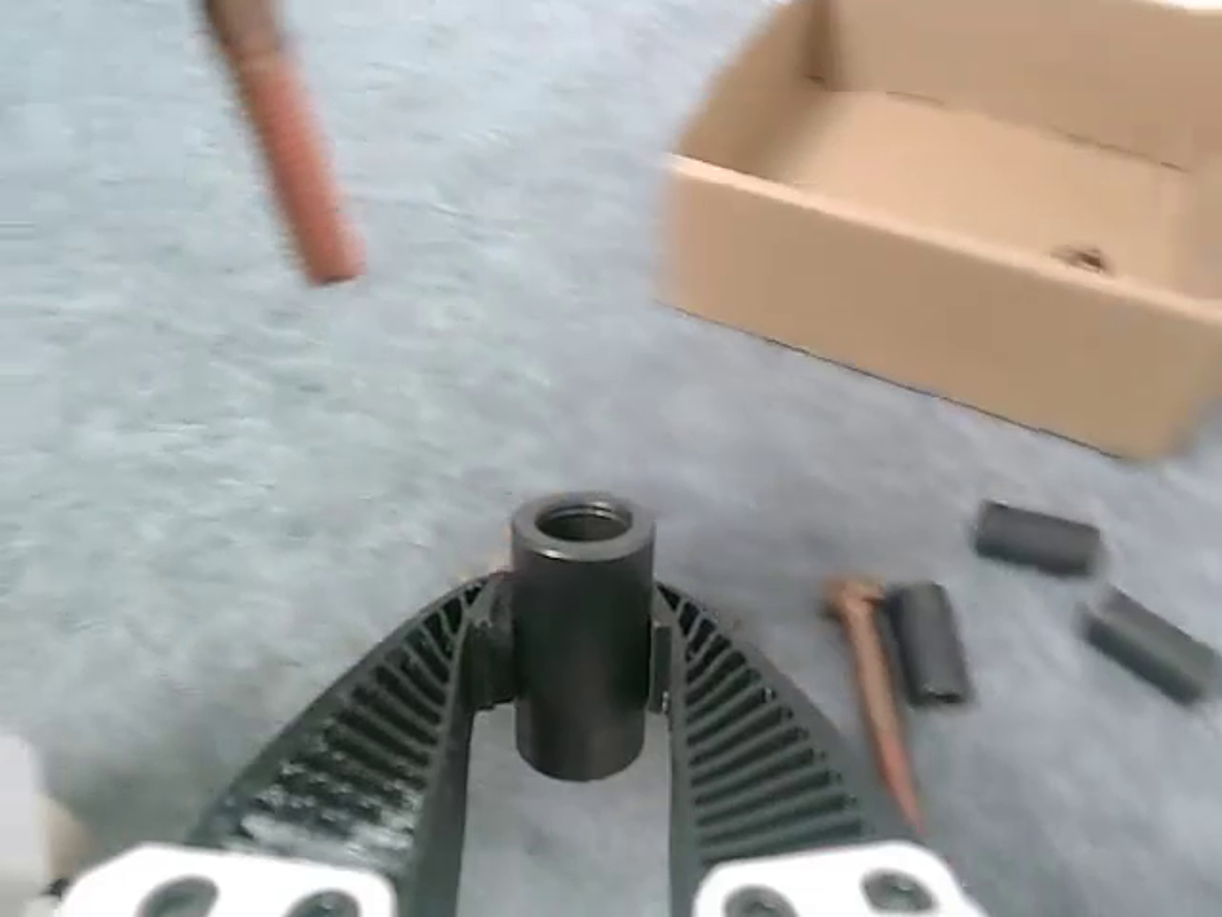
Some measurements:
What size is the sleeve along its longest edge?
A: 3 cm B: 4 cm C: 7 cm
Answer: B
How wide does the hand have to open to take the sleeve?
Answer: 2 cm.
What distance separates the sleeve from the camera?
A: 6 cm B: 11 cm
Answer: B
